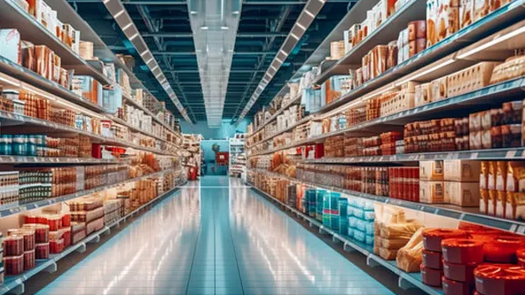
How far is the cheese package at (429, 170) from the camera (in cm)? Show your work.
Edge pixels: (419, 170), (443, 170)
True size ≈ 17.9 cm
Size in the image = 443 - 419 = 24 px
Focal length ≈ 450 px
Depth = focal length × true size / size in the image = 450 × 17.9 / 24 = 335.6 cm
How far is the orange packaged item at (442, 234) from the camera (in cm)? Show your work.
Edge pixels: (422, 234), (469, 234)
True size ≈ 31.7 cm
Size in the image = 469 - 422 = 47 px
Depth = focal length × true size / size in the image = 450 × 31.7 / 47 = 303.5 cm
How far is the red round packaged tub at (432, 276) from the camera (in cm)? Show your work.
Edge pixels: (420, 275), (442, 275)
True size ≈ 14.8 cm
Size in the image = 442 - 420 = 22 px
Depth = focal length × true size / size in the image = 450 × 14.8 / 22 = 302.7 cm
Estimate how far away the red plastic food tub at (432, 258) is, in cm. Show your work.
Edge pixels: (422, 259), (442, 259)
True size ≈ 13.2 cm
Size in the image = 442 - 422 = 20 px
Depth = focal length × true size / size in the image = 450 × 13.2 / 20 = 297.0 cm
